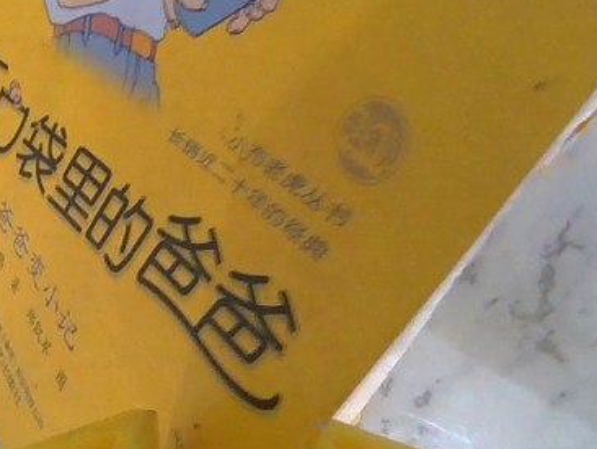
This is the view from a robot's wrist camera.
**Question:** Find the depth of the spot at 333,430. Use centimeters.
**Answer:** 8.5

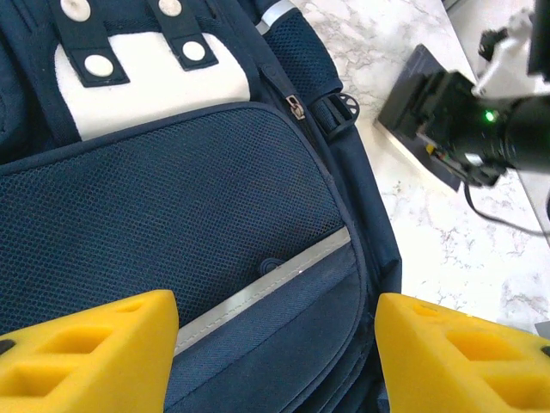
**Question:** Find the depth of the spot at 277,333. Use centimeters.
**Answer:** 17.6

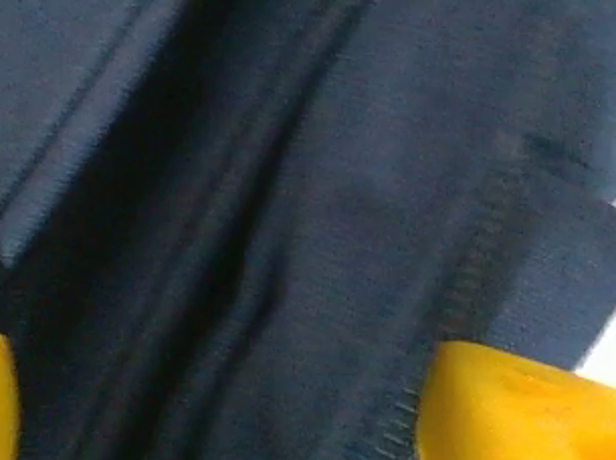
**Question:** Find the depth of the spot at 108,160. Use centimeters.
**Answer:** 9.6

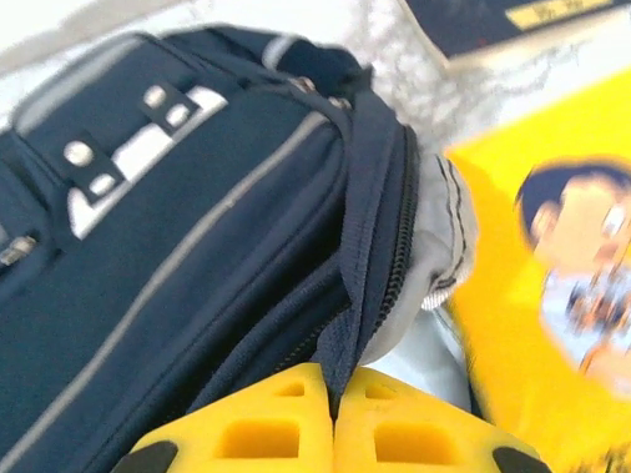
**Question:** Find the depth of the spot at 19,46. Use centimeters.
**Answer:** 44.4

